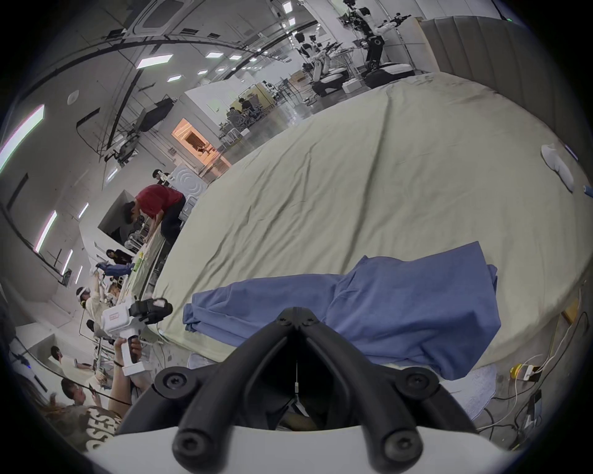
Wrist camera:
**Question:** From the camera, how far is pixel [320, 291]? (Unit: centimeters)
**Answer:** About 23.6 cm from the camera.

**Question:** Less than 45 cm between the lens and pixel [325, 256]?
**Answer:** Yes

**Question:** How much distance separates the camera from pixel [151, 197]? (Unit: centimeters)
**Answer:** Depth: 147.2 cm.

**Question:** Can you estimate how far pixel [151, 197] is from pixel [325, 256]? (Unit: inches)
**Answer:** My estimate is 81.3 in.

